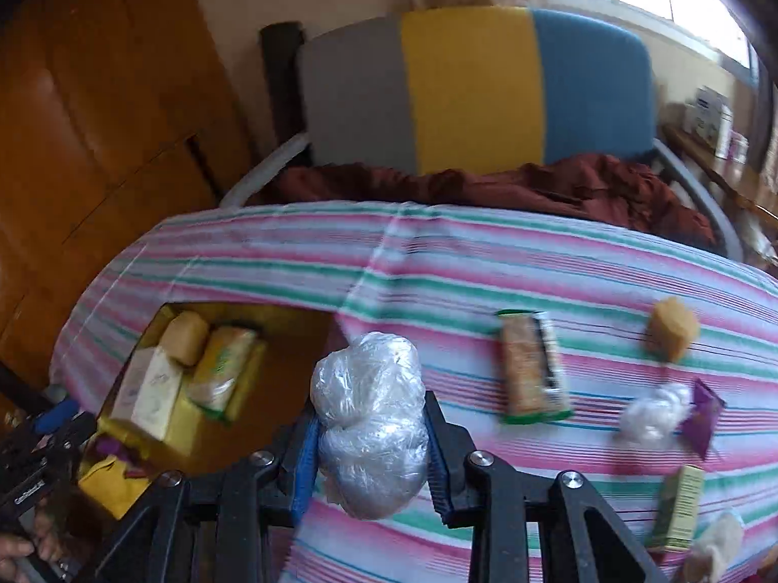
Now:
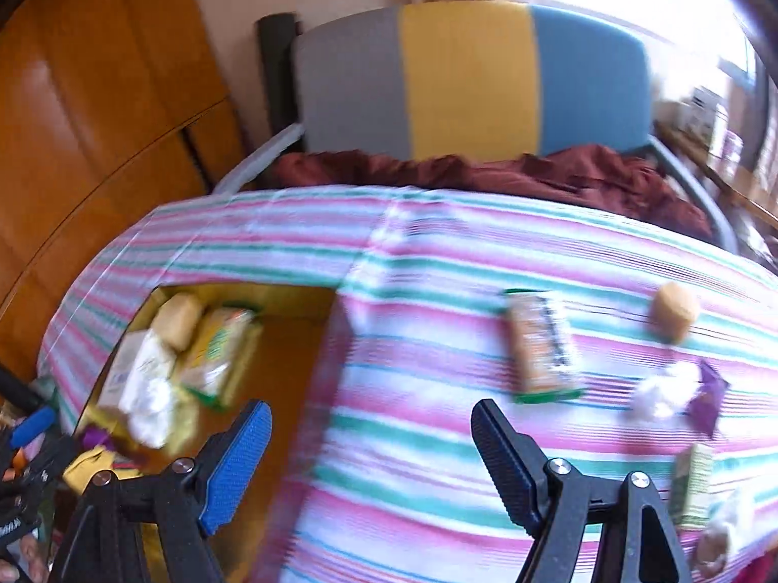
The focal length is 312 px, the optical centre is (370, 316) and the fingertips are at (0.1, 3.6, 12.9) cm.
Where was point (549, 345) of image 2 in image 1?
[540, 367]
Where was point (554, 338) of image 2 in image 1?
[546, 360]
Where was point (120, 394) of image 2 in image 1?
[132, 407]
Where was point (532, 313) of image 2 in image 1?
[524, 334]
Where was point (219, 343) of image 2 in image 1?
[224, 361]
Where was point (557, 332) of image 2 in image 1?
[549, 353]
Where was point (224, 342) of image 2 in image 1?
[229, 360]
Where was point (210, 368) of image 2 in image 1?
[216, 384]
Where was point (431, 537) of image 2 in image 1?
[416, 548]
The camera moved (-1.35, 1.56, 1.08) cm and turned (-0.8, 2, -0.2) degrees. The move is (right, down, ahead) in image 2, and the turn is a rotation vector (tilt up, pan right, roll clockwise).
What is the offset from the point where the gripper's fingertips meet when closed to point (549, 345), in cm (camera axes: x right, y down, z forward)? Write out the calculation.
In image 1: (540, 367)
Lens distortion: too large to triangulate
Depth ≈ 21.8 cm
Right of the camera ≈ 14.3 cm
Down from the camera ≈ 2.3 cm
Offset = (right, down, depth) − fingertips = (14.3, 2.3, 21.8) − (0.1, 3.6, 12.9) = (14.2, -1.3, 8.9) cm
Between the fingers? no
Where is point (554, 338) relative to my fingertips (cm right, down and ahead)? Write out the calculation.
In image 1: (546, 360)
Lens distortion: too large to triangulate
Depth ≈ 22.1 cm
Right of the camera ≈ 15.0 cm
Down from the camera ≈ 1.8 cm
Offset = (right, down, depth) − fingertips = (15.0, 1.8, 22.1) − (0.1, 3.6, 12.9) = (14.9, -1.8, 9.2) cm
Between the fingers? no
